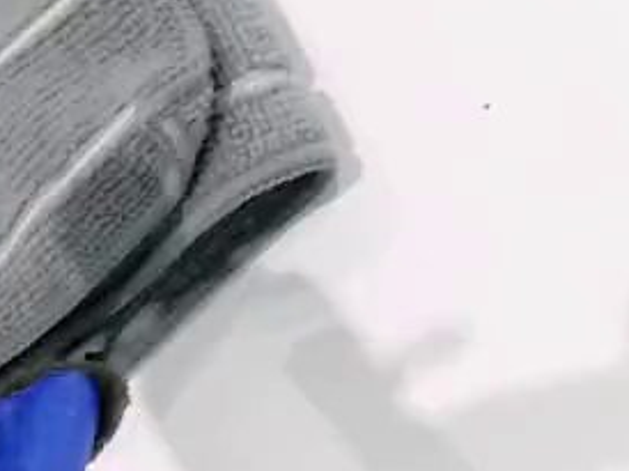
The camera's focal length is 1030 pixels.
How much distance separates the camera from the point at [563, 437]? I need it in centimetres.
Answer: approximately 18.7 centimeters
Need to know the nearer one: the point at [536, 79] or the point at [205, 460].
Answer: the point at [536, 79]
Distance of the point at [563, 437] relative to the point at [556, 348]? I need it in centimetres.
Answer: approximately 1.6 centimeters
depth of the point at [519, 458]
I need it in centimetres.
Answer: approximately 18.9 centimeters
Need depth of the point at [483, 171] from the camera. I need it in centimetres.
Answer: approximately 18.0 centimeters
